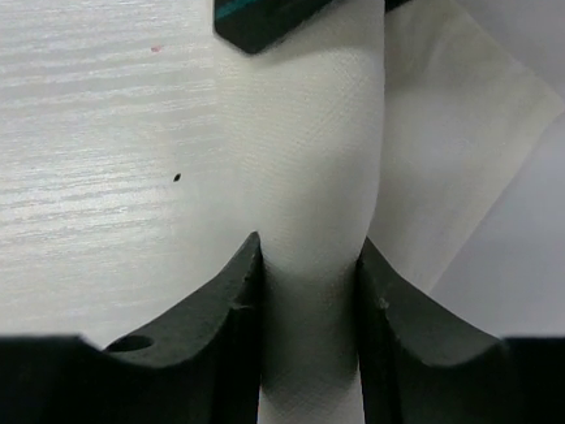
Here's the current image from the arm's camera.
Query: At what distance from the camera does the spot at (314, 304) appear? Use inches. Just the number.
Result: 4.9
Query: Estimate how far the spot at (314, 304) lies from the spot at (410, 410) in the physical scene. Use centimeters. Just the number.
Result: 5.0
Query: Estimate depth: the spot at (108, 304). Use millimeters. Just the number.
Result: 156
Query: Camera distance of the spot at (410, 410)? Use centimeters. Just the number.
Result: 7.7
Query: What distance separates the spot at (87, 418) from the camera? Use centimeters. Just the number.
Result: 4.3
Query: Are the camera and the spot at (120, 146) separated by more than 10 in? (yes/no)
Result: No.
